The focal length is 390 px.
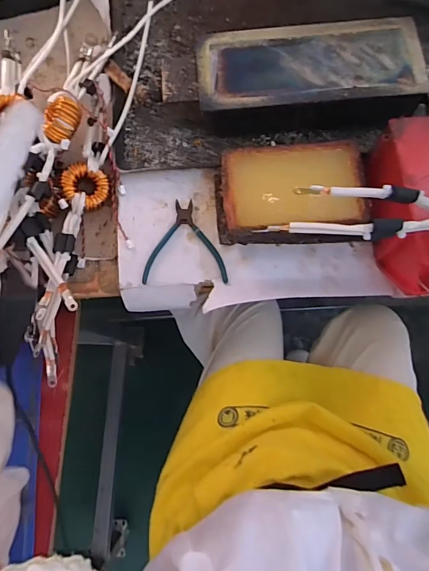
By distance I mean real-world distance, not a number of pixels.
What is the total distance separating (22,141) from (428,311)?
1473 mm

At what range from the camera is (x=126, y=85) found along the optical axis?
632 mm

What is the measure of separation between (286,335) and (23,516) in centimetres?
95.8

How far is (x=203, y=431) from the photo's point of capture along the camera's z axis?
0.567 metres

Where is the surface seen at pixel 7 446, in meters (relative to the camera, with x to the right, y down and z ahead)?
(-0.175, 0.135, 0.341)

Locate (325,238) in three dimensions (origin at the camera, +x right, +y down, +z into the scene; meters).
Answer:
(0.170, -0.074, 0.599)

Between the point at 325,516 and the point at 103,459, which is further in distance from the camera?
the point at 103,459

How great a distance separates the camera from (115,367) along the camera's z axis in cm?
112.9

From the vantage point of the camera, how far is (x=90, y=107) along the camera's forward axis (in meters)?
0.661

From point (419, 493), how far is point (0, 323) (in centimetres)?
51.2

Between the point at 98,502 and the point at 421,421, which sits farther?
the point at 98,502

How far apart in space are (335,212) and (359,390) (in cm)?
25.8

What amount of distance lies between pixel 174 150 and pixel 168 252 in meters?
0.175

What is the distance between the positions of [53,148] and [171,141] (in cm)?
18.6

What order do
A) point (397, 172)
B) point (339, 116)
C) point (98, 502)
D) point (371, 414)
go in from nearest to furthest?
point (397, 172) → point (371, 414) → point (339, 116) → point (98, 502)

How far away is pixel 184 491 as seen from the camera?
52.1cm

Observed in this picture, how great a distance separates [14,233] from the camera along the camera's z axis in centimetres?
54.7

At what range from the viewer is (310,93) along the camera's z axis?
1.824 feet

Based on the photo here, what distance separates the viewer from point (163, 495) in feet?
1.740

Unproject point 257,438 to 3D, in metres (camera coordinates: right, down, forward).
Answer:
(0.057, 0.198, 0.523)

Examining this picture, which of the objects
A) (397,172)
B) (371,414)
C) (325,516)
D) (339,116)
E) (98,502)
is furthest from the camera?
(98,502)

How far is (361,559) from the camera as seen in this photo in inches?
10.36

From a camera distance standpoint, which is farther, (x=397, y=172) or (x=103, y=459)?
(x=103, y=459)
